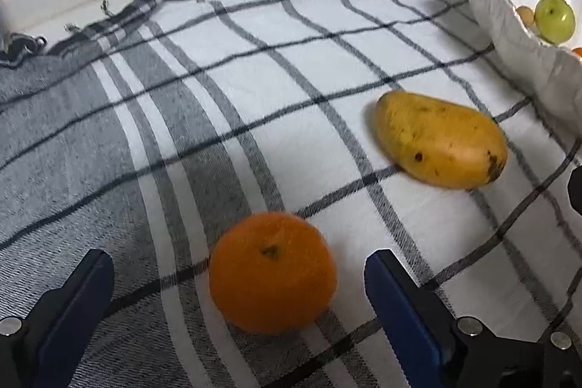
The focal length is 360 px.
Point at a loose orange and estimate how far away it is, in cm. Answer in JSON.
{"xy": [273, 272], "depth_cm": 11.2}
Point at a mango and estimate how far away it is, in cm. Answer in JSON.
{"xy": [442, 140], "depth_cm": 14.9}
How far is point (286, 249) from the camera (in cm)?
11.6
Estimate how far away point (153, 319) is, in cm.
13.7
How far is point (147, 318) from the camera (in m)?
0.137
